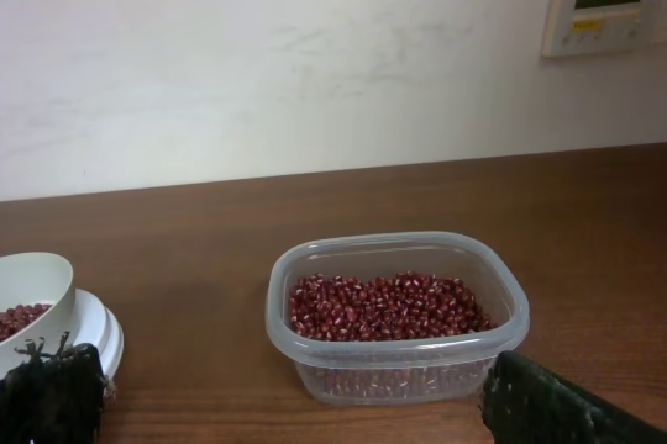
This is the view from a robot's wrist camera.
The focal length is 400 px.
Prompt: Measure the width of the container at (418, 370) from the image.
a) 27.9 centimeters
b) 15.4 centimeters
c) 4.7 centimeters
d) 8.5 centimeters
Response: b

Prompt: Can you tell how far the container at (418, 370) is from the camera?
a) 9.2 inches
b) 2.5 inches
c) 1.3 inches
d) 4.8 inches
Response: a

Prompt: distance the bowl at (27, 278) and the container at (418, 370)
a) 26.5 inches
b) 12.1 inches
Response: b

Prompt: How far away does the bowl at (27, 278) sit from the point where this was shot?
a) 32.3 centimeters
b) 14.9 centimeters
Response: a

